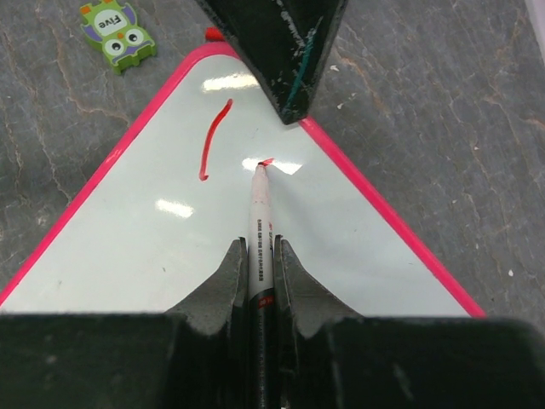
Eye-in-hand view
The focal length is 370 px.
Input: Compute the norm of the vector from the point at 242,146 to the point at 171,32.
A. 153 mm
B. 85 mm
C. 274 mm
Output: C
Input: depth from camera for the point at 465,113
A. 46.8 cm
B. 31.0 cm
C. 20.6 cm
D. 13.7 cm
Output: A
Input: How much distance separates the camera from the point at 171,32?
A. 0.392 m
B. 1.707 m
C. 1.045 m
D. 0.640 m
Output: A
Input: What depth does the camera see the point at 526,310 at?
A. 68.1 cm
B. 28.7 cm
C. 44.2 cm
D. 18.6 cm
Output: C
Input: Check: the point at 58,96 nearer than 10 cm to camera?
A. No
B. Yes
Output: A
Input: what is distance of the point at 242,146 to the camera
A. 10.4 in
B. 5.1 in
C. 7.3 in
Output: C
